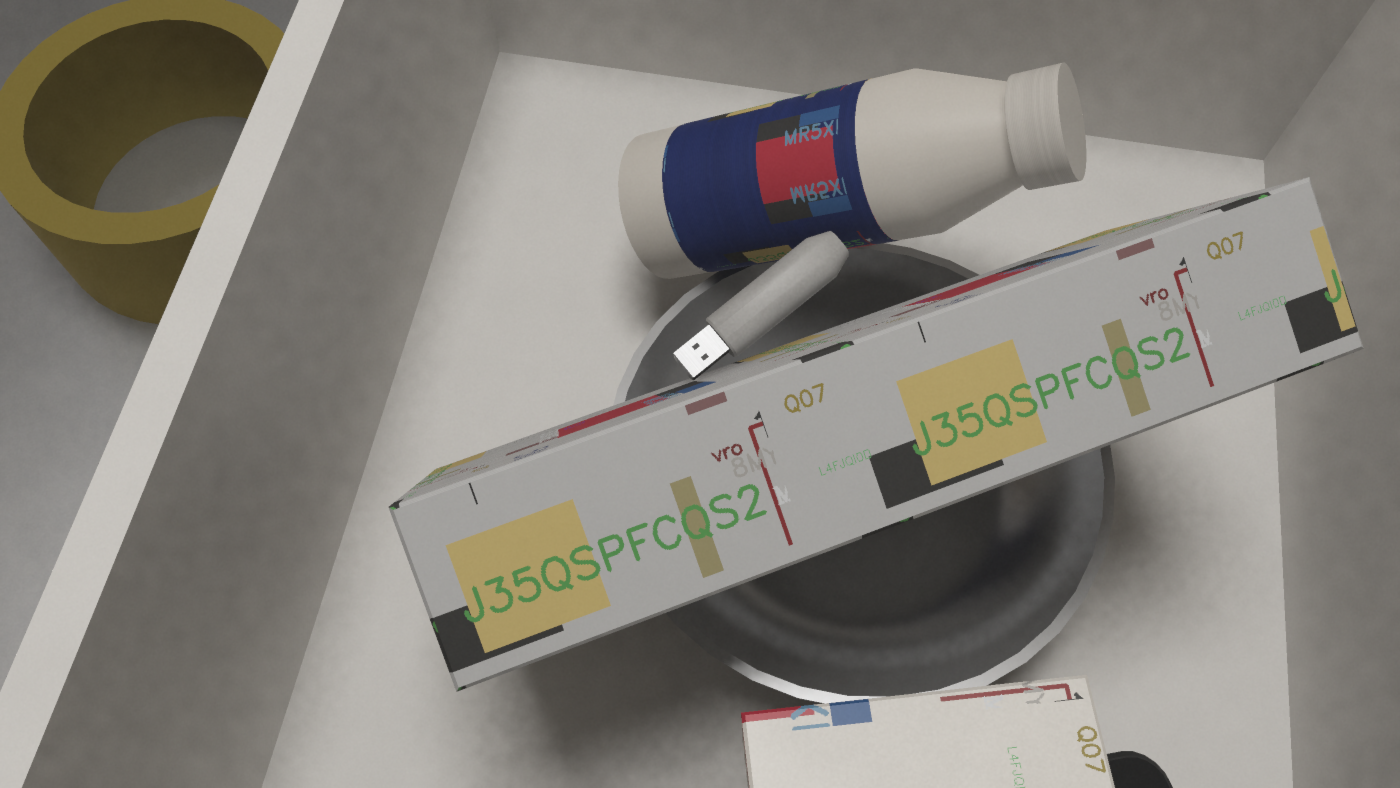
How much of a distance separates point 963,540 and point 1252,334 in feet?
0.422

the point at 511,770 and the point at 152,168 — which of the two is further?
the point at 152,168

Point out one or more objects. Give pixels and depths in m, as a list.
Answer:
- plug (764, 303): 0.301 m
- box (867, 426): 0.235 m

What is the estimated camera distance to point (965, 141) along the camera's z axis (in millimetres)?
302

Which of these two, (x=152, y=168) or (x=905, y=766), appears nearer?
(x=905, y=766)

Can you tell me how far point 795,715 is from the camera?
251mm

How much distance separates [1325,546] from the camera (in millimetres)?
332

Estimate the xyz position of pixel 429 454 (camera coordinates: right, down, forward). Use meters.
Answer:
(-0.084, 0.019, 0.370)

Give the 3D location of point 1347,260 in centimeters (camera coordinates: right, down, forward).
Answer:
(18.8, -3.9, 34.7)

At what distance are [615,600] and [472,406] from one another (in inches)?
6.38

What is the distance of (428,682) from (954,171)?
0.201 metres

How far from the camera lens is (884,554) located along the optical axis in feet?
1.159

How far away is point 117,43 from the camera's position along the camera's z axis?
39.1cm

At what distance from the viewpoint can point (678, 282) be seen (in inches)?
15.72

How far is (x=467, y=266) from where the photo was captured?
0.401 m

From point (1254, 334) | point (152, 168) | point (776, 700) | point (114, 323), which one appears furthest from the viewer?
point (152, 168)

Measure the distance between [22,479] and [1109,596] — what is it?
0.331m

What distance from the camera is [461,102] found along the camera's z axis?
407 millimetres
